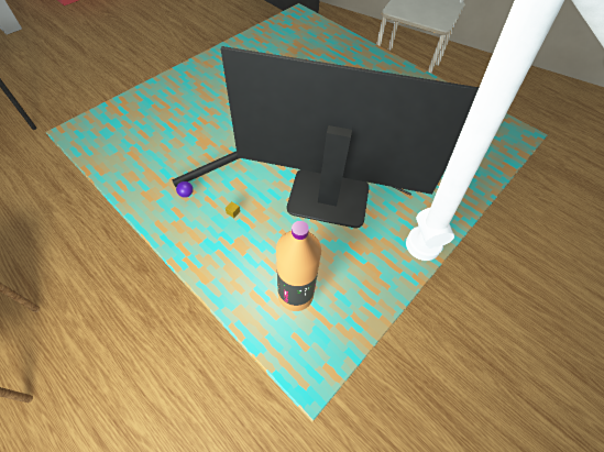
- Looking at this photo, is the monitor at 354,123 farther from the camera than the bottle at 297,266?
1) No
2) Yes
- 2
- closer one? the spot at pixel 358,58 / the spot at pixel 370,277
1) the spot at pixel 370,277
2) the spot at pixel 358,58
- 1
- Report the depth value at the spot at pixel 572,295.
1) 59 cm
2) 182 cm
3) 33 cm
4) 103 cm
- 2
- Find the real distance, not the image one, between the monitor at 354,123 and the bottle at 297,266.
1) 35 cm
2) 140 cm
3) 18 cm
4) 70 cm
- 1
